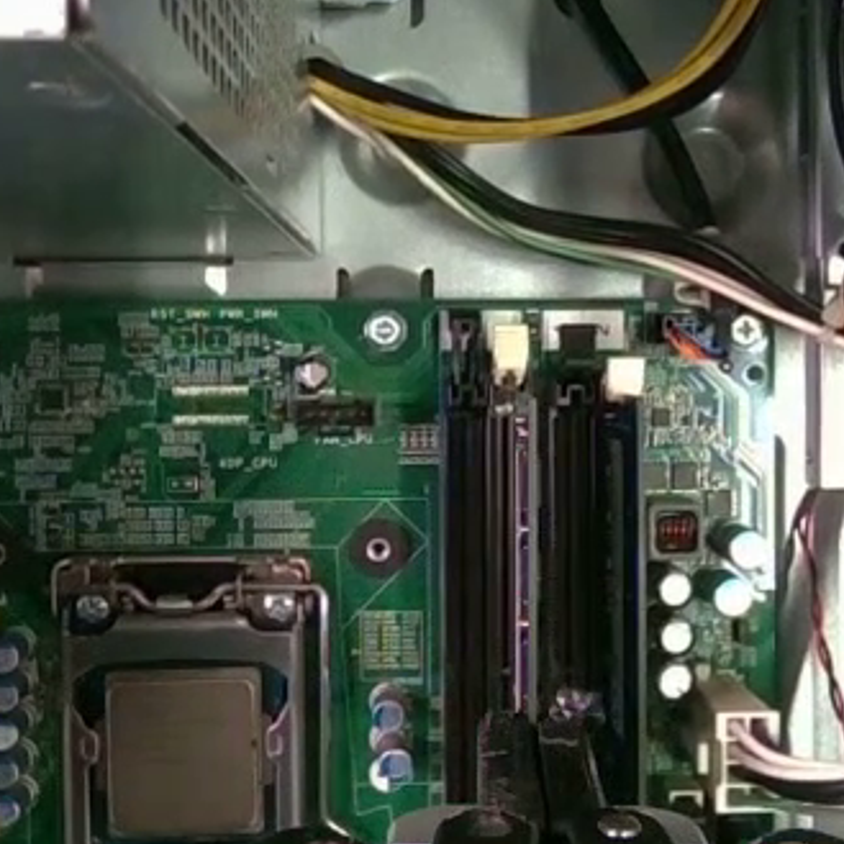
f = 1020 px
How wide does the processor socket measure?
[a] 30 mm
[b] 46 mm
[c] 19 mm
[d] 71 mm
[a]

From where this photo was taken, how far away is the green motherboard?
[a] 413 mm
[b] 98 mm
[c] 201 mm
[c]

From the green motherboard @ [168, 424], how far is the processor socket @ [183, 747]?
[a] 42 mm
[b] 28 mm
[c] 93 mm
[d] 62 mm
[d]

